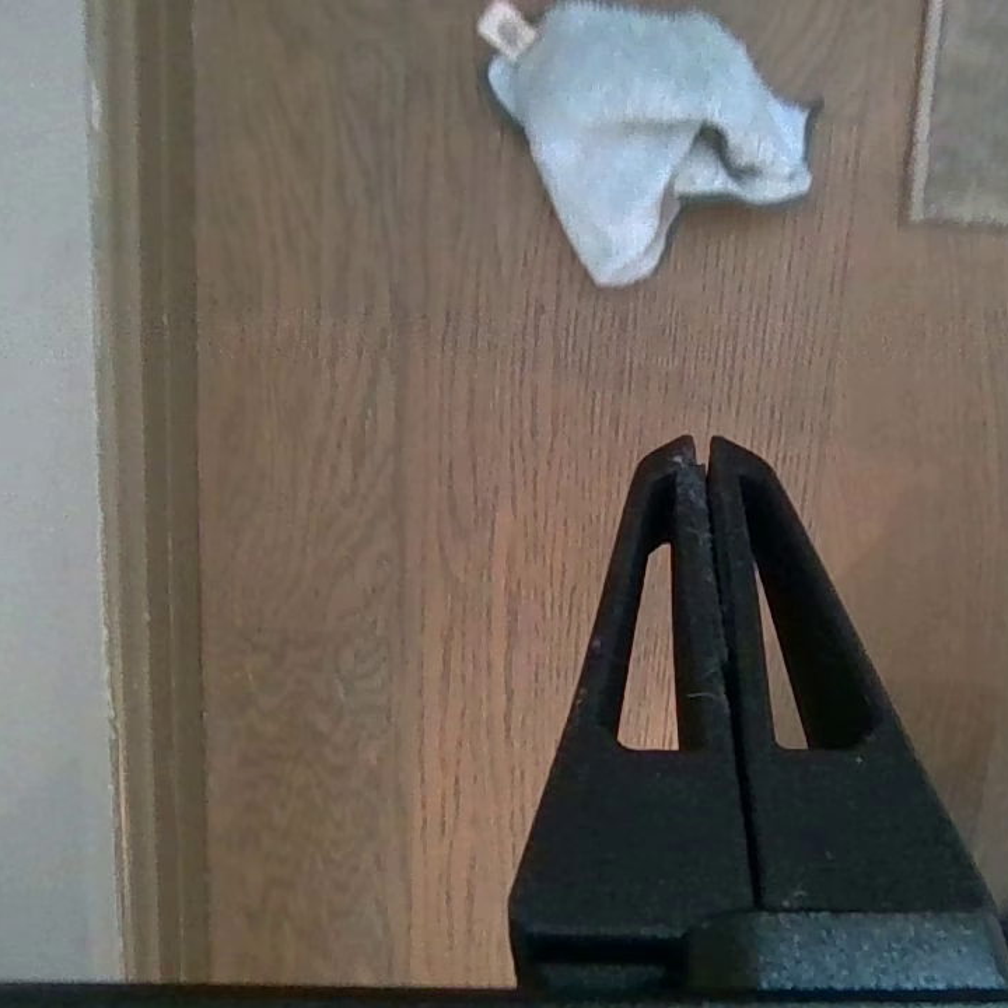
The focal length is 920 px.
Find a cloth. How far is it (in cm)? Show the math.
Location: (651, 133)
Edges: (532, 158), (745, 48)
Apparent span = sqrt((745 - 532)^2 + (158 - 48)^2) = 240 px
Real span: about 12.0 cm
Depth = focal length * real span / apparent span = 920 * 12.0 / 240 = 46.0 cm
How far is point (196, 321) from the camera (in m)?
0.528
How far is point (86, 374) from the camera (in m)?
0.453
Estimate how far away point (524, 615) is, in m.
0.566
